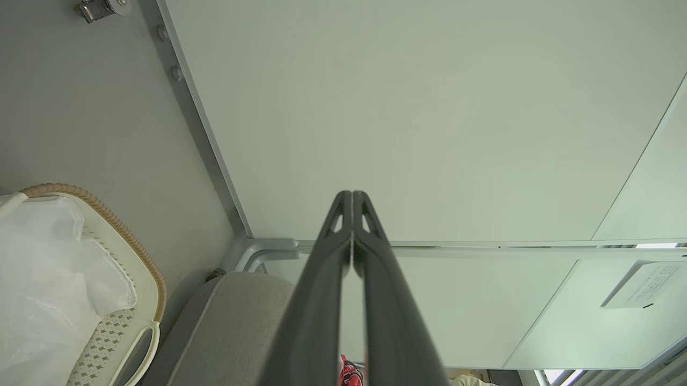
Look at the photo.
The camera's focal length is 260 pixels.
Operator: Estimate, in the real 3D scene, the distance from the spot at pixel (x=394, y=131) to the spot at pixel (x=463, y=362).
Robot: 127.9 cm
Operator: How far does the spot at pixel (x=374, y=112) lie from the point of view of this shot?
Robot: 62.7 cm
Operator: Which one is farther, camera-wise: the spot at pixel (x=524, y=84) or the spot at pixel (x=292, y=202)?
Robot: the spot at pixel (x=292, y=202)
Operator: Which is nearer in depth, the spot at pixel (x=273, y=71) or the spot at pixel (x=74, y=72)?
Robot: the spot at pixel (x=74, y=72)
Operator: Next, the distance between the spot at pixel (x=74, y=72) and the spot at pixel (x=524, y=84).
Robot: 85.7 cm
Operator: Distance of the spot at pixel (x=394, y=131) from the lens?
Robot: 64.7 cm
